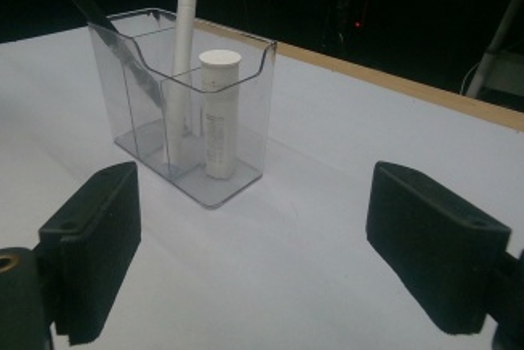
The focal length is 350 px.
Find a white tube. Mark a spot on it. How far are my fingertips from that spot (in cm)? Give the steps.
Where the fingertips would meet: at (245, 182), depth ~ 11.2 cm
White tube: at (218, 114), depth ~ 19.9 cm
Forward = object depth - fingertip depth = 19.9 - 11.2 = 8.7 cm
Right of the fingertips ~ -0.8 cm
Down from the fingertips ~ -3.3 cm
Straight-line distance = sqrt(forward**2 + right**2 + down**2) = sqrt(8.7**2 + (-0.8)**2 + (-3.3)**2) = 9.3 cm
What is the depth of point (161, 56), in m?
0.260
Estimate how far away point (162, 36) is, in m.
0.251
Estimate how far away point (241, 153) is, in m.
0.233
